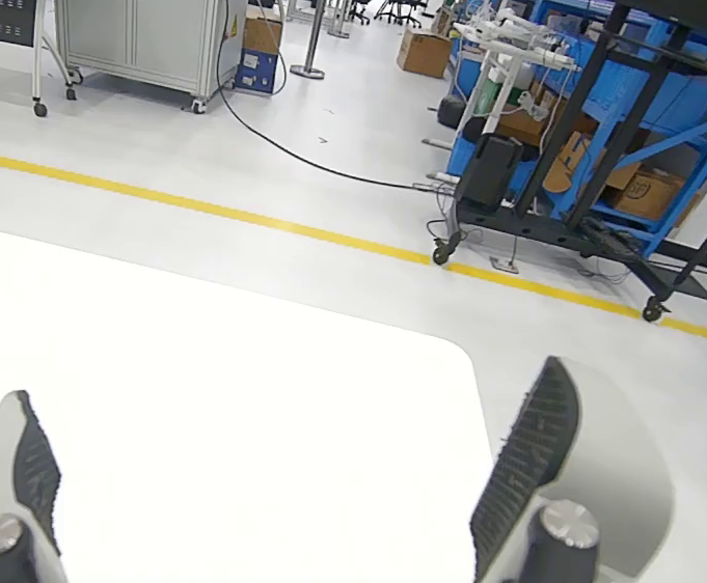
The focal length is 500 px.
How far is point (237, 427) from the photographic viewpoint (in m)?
0.361

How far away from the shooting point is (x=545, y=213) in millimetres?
2785

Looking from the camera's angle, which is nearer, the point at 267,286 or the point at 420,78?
the point at 267,286

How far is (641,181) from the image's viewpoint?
2782mm

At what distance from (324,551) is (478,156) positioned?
2221mm

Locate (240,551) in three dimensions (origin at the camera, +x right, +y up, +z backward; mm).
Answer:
(-65, -160, -284)

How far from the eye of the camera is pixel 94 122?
8.336ft

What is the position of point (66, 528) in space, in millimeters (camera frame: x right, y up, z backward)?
(-169, -142, -258)

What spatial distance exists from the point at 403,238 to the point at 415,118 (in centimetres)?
207.8

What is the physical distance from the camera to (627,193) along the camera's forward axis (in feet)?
9.227

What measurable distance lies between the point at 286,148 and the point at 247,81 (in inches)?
50.50

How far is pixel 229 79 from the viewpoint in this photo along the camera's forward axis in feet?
12.154

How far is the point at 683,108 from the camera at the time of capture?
262.1 centimetres

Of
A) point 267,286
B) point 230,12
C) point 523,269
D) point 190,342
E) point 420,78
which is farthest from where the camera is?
point 420,78

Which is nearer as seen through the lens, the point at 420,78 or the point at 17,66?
the point at 17,66

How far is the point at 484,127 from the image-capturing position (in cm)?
299.2

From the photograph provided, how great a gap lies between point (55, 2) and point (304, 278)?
2.431m

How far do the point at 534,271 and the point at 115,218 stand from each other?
5.959 feet

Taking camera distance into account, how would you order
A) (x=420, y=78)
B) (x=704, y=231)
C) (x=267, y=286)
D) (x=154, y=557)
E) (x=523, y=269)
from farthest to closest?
(x=420, y=78) → (x=704, y=231) → (x=523, y=269) → (x=267, y=286) → (x=154, y=557)

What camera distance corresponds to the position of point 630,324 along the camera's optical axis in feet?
7.348

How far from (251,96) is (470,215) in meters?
2.019

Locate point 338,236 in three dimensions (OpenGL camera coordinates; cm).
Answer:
(-4.5, 24.5, -223.4)

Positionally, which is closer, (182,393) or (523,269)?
(182,393)
